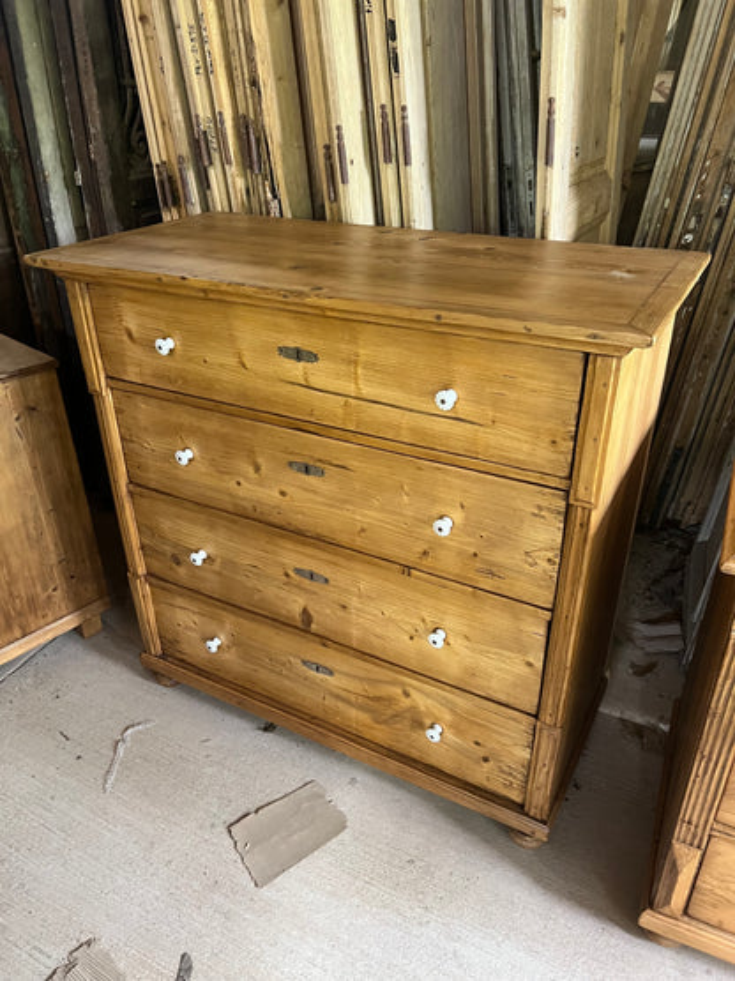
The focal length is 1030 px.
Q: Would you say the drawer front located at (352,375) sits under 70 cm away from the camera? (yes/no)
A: No
